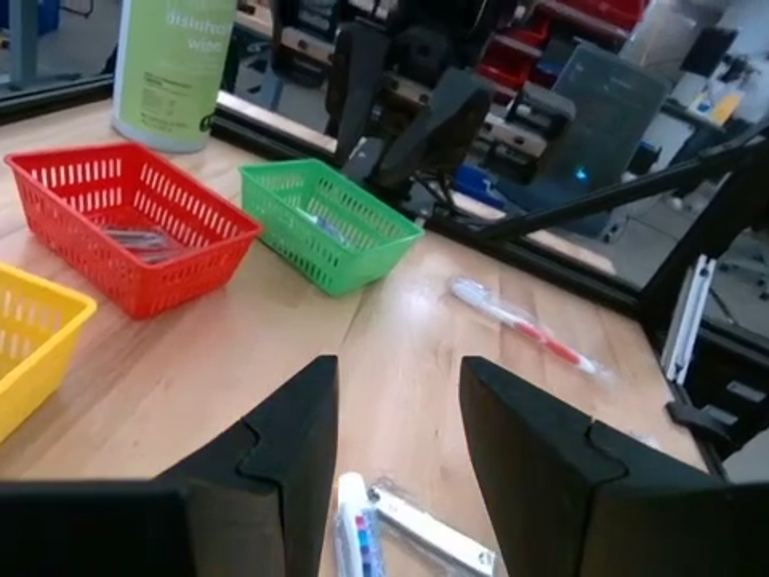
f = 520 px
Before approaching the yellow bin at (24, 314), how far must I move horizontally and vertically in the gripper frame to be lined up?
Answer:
Left: 18.7 centimeters; down: 5.0 centimeters
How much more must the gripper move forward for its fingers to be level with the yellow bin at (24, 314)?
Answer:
15.8 centimeters
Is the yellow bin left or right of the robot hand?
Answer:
Left
